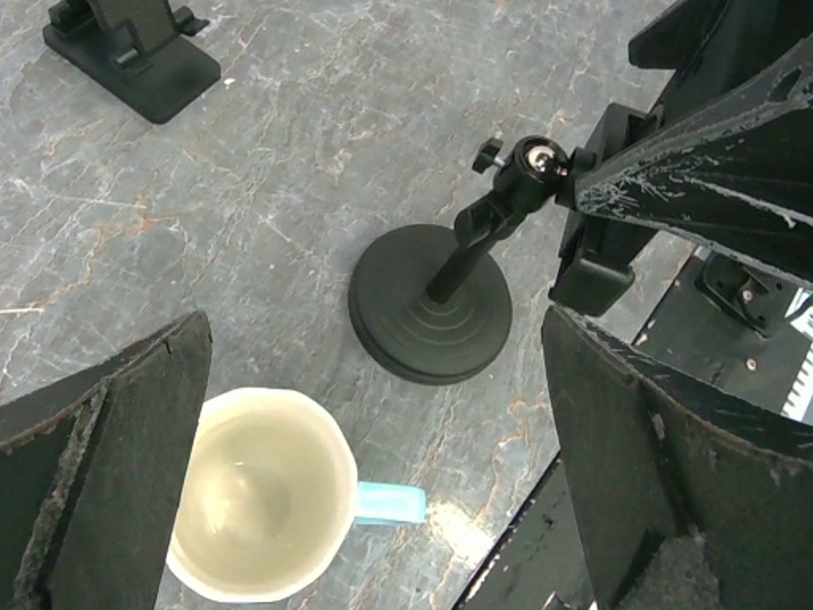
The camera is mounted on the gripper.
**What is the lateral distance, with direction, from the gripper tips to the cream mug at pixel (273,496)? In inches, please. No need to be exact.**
2 in left.

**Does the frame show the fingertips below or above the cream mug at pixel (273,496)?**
Above.

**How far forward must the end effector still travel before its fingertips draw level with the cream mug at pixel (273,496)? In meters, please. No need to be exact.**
0.02 m.

